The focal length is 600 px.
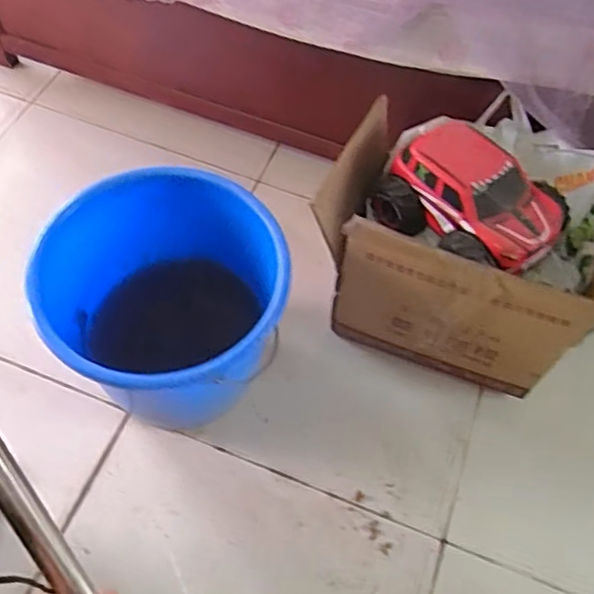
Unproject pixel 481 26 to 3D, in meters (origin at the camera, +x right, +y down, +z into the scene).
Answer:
(0.295, -0.431, 0.961)

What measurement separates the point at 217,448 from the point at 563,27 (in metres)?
0.90

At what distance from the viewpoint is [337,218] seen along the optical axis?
1.01m

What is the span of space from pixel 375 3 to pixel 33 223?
0.91 m

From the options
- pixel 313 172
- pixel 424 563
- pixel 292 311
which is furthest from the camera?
pixel 313 172

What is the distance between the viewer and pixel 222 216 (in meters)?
0.97

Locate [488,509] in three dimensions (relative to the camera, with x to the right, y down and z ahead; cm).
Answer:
(40.8, 45.4, 128.4)

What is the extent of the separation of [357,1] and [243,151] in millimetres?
493

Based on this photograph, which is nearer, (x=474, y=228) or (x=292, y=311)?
(x=474, y=228)

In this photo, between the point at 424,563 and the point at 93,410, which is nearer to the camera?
the point at 424,563

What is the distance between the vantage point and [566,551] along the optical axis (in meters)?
1.16

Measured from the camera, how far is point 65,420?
3.516ft

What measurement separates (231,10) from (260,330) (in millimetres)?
613

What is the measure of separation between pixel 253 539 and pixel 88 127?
1012 millimetres

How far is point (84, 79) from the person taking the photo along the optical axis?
1439 millimetres

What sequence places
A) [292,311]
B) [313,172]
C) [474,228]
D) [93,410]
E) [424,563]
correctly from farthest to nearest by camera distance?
[313,172]
[292,311]
[93,410]
[424,563]
[474,228]

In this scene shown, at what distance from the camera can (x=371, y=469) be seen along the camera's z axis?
1072 mm

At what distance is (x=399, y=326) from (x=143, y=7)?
2.706ft

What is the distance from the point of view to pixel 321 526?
3.367 feet

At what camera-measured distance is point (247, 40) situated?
1.19m

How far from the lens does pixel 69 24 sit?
4.262ft

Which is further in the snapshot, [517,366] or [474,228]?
[517,366]

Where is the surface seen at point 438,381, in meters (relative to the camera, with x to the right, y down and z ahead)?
(0.272, 0.162, 1.158)
